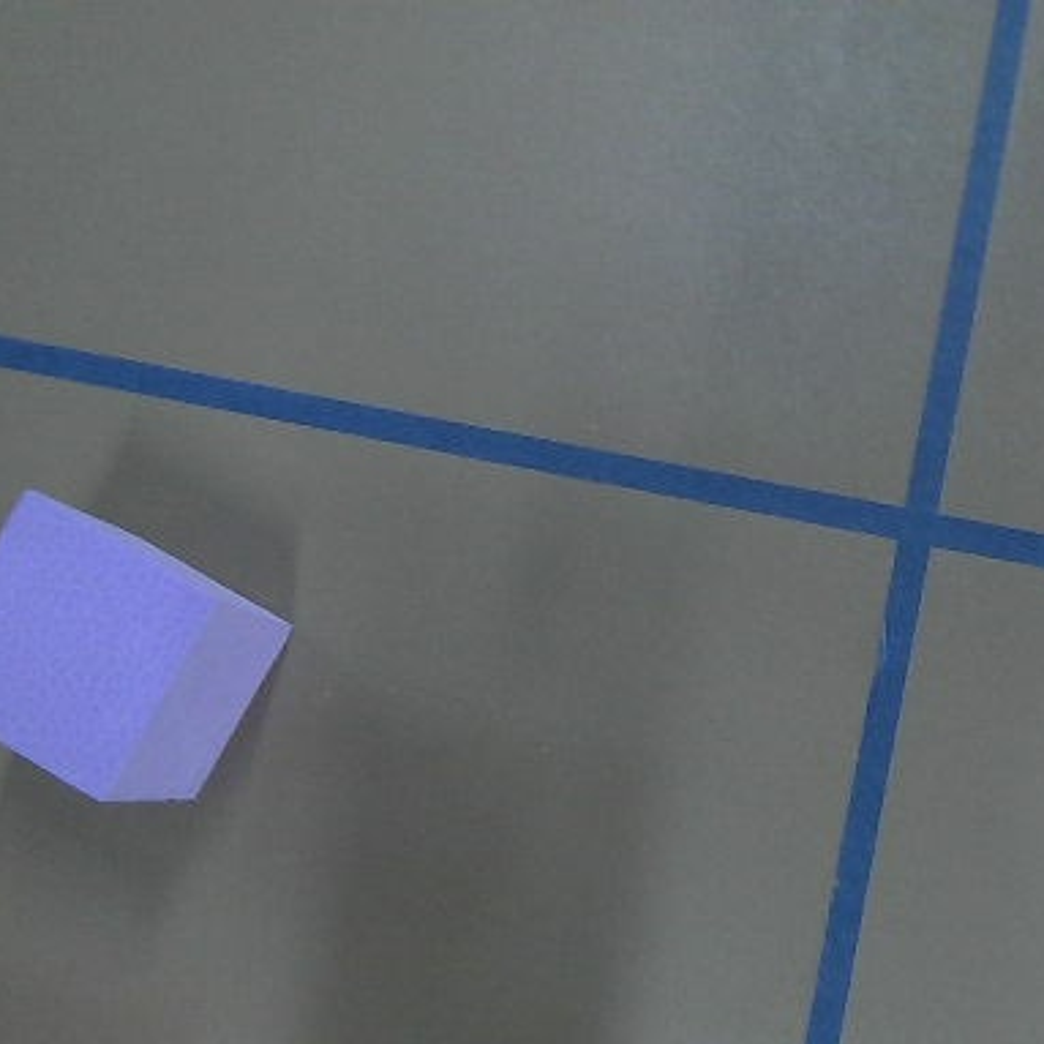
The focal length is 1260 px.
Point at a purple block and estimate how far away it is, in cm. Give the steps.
Location: (88, 652)
Edges: (39, 763), (163, 551)
Size in pixels = √((163 − 39)² + (763 − 551)²) = 246 px
Physical size ≈ 6.3 cm
Distance from the camera = focal length × physical size / size in pixels = 1260 × 6.3 / 246 = 32.3 cm
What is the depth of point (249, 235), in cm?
40.2
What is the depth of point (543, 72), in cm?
40.3
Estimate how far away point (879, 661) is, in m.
0.382
